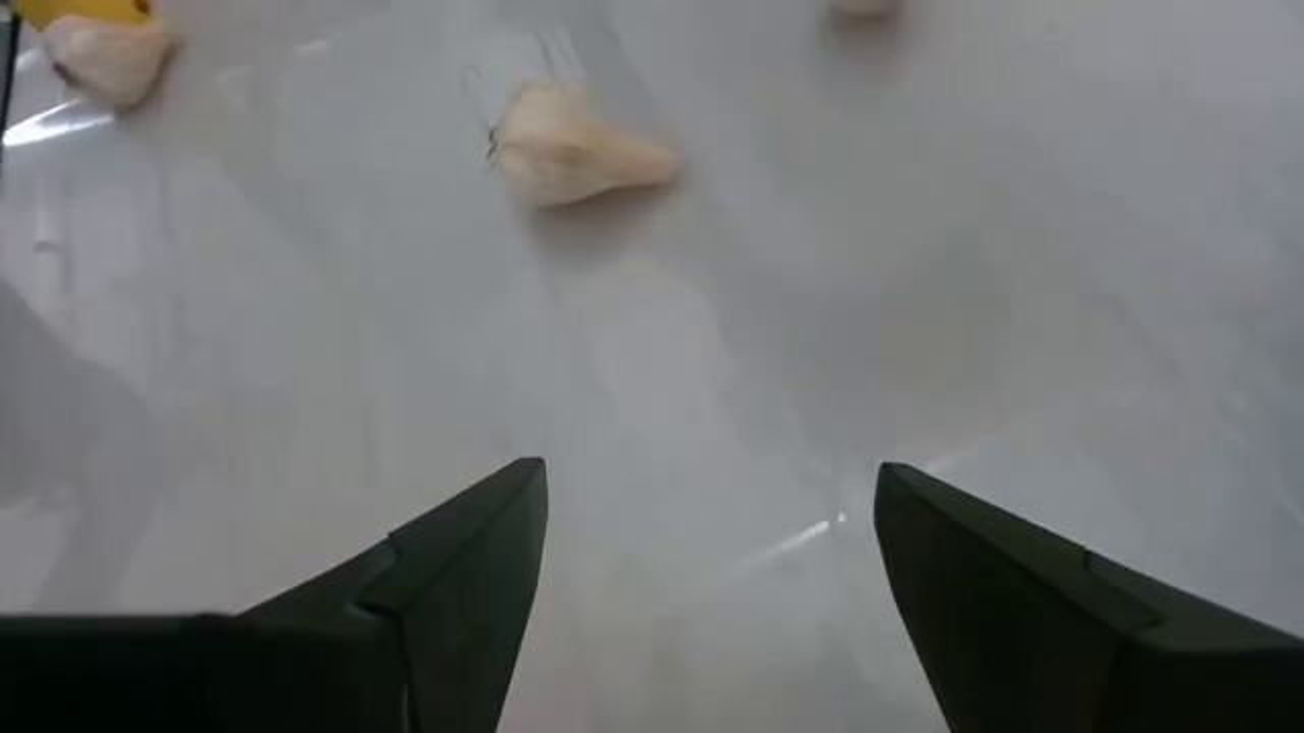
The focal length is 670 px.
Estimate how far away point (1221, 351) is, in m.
0.19
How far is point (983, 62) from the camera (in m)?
0.25
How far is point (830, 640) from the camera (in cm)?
16.8
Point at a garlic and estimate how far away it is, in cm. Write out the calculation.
Pixel: (563, 155)
Edge pixels: (549, 205), (604, 121)
Size in the image = sqrt((604 - 549)^2 + (205 - 121)^2) = 100 px
Actual size ≈ 3.5 cm
Distance = focal length * actual size / size in the image = 670 * 3.5 / 100 = 23.4 cm
